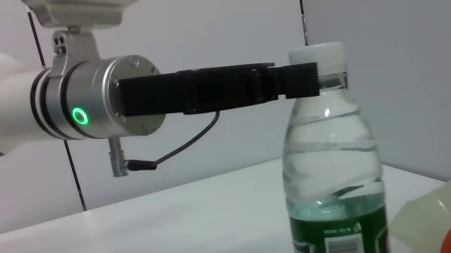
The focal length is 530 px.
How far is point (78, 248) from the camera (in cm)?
64.4
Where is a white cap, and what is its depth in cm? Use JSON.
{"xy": [329, 54], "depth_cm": 30.1}
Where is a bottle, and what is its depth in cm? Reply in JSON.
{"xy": [332, 169], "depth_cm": 31.1}
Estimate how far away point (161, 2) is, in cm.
78.2
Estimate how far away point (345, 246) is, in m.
0.317
